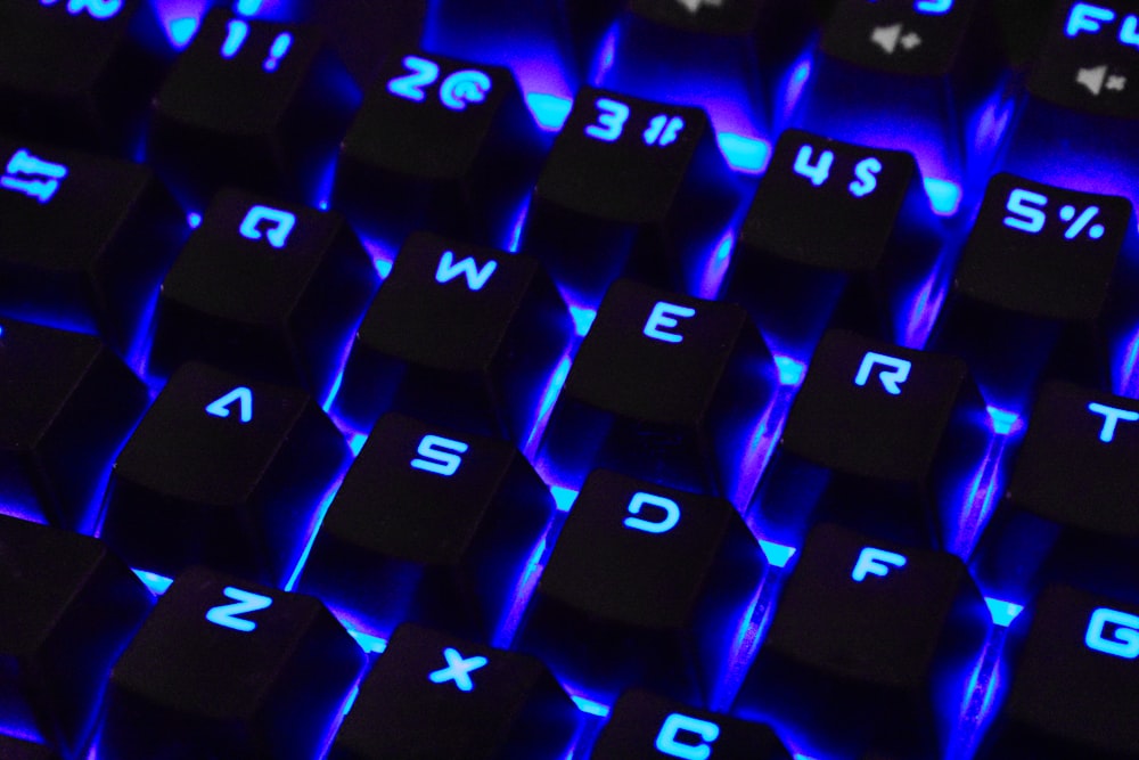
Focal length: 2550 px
[INFO] the keycap at (429, 530) distance from viewpoint: 22 centimetres.
[INFO] depth at the spot at (133, 413): 23 centimetres.
[INFO] distance between the keycap at (429, 530) and the spot at (354, 190): 4 centimetres.
[INFO] distance between the spot at (668, 32) and the spot at (133, 413): 6 centimetres.
[INFO] camera-to-spot at (654, 619) distance: 21 centimetres.
[INFO] lens-to-spot at (354, 190) distance: 24 centimetres.
